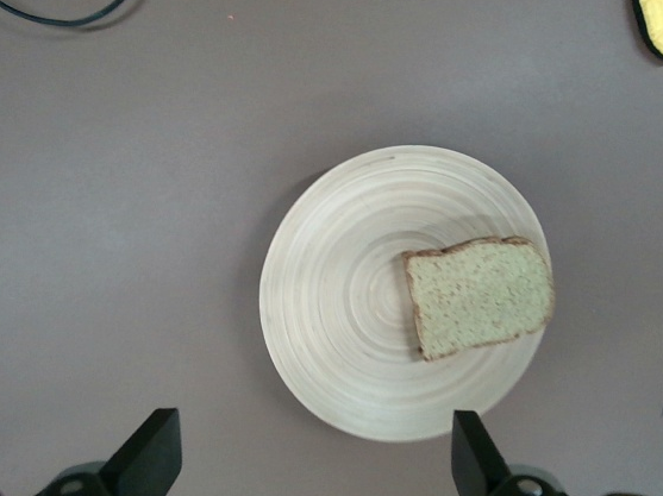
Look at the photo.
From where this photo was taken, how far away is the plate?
18.4 inches
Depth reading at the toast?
18.7 inches
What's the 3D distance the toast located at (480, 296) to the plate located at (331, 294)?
6.0 inches
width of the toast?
5.6 inches
